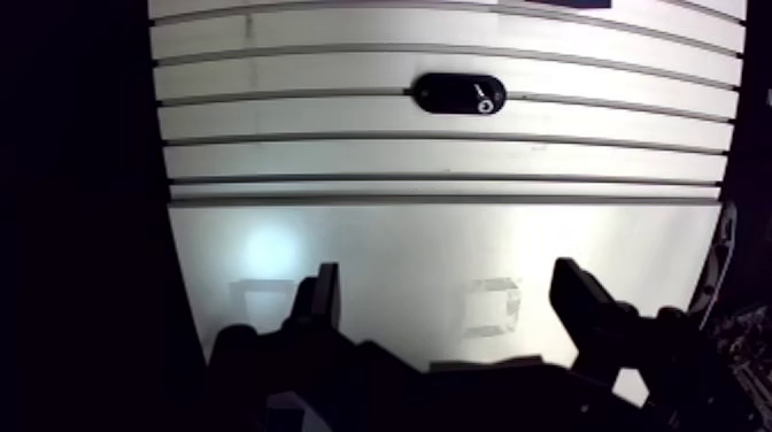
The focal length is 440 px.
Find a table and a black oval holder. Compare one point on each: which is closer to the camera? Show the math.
Table: at (344, 236), depth ≈ 53.7 cm
Black oval holder: at (460, 93), depth ≈ 46.2 cm
Comparison: 46.2 < 53.7
Closer to the camera: black oval holder
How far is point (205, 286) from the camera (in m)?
0.56
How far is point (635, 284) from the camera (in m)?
0.58
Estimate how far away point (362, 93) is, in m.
0.48
